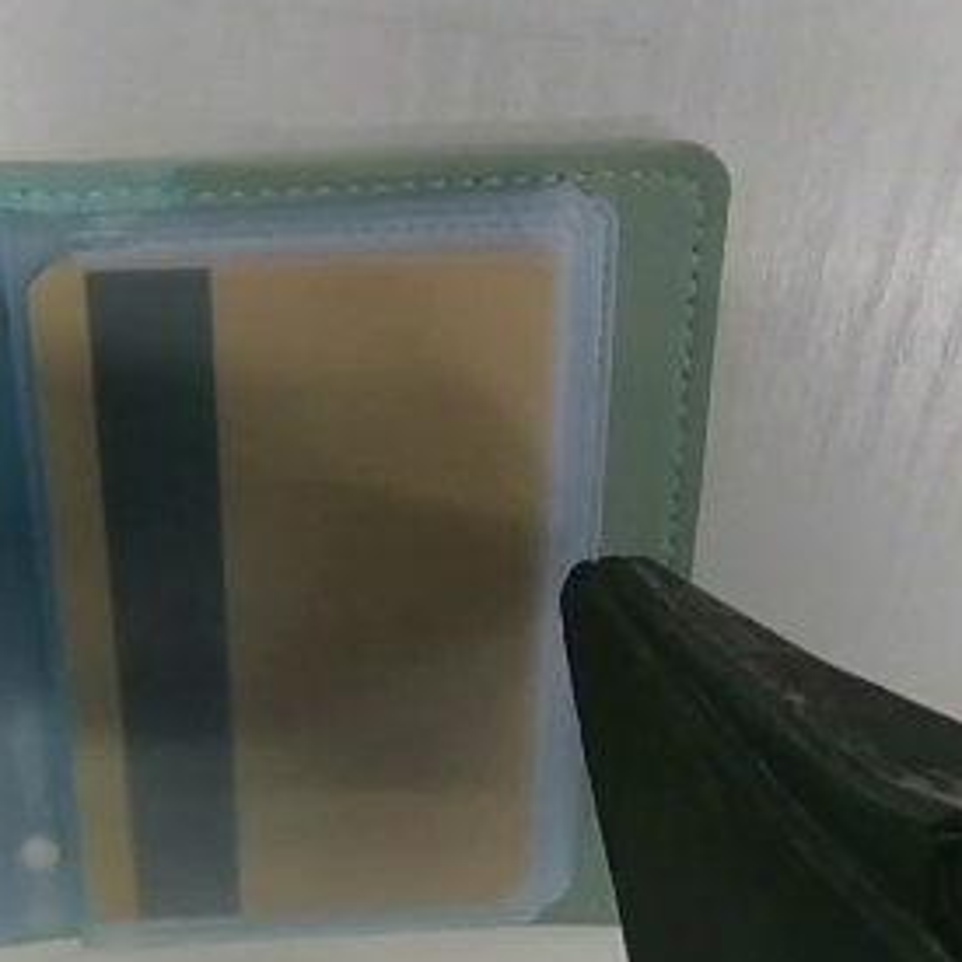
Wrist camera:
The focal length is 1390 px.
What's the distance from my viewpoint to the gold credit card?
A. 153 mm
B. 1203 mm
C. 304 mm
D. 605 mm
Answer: A. 153 mm
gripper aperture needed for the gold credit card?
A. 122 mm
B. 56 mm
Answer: B. 56 mm
